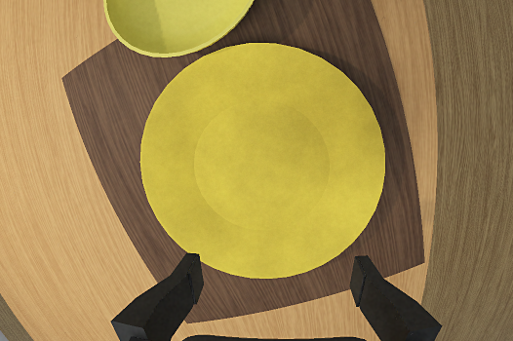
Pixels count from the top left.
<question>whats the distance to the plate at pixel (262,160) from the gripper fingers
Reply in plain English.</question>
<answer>Looks like 13.9 centimeters.</answer>
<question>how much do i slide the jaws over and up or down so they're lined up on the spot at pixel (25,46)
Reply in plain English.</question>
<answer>31.4 centimeters left and 17.3 centimeters up, then it's aligned.</answer>
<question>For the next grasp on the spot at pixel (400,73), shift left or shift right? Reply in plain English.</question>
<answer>Right, as far as I can tell.</answer>
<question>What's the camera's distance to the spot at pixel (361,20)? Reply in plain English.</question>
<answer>It's roughly 21.1 centimeters from the lens.</answer>
